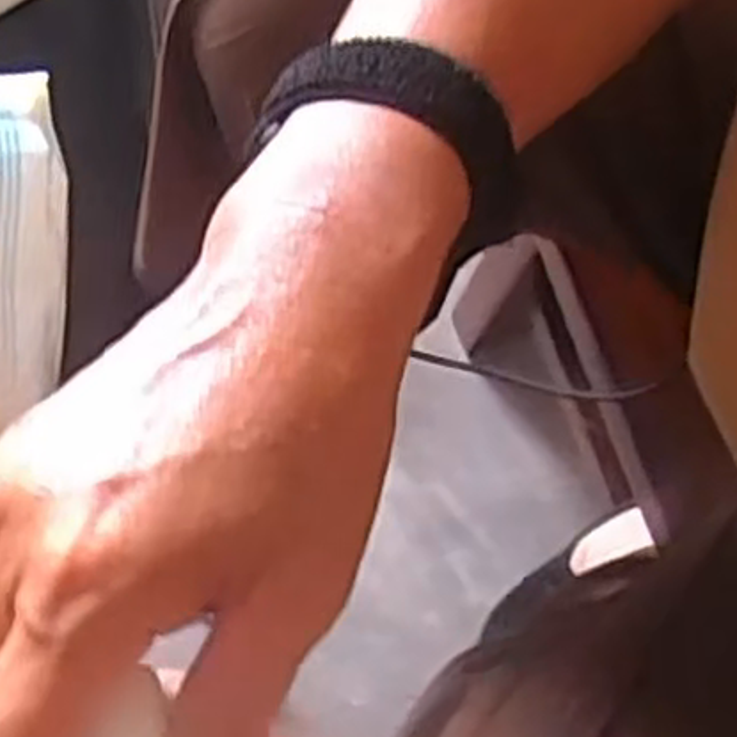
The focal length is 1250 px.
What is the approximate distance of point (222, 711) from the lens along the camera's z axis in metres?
0.252

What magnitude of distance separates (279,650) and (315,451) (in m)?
0.040

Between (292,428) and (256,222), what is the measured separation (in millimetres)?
52

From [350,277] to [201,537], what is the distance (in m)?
0.064

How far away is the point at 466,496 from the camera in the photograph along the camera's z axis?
1.074 meters

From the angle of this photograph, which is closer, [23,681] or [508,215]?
[23,681]

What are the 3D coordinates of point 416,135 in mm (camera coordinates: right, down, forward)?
(11, -52, 278)

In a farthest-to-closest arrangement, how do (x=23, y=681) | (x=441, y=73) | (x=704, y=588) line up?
(x=704, y=588)
(x=441, y=73)
(x=23, y=681)

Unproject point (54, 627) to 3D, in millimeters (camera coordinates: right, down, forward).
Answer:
(-56, 46, 223)

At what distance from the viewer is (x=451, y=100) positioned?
11.26 inches

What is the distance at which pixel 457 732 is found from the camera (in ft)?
1.693

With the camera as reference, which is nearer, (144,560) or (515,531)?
(144,560)

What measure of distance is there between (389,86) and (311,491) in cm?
9.9

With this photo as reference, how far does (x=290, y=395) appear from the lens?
9.73 inches

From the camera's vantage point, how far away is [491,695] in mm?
527

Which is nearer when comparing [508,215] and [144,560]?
[144,560]

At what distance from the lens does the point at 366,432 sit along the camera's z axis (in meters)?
0.255

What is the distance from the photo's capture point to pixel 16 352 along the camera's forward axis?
0.568 m

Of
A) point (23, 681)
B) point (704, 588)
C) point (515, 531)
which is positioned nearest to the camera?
point (23, 681)

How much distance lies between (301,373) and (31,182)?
0.375 meters

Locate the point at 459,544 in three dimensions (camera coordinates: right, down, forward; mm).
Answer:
(75, 146, 1059)

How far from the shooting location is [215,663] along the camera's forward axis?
248mm

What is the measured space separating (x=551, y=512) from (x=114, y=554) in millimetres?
874
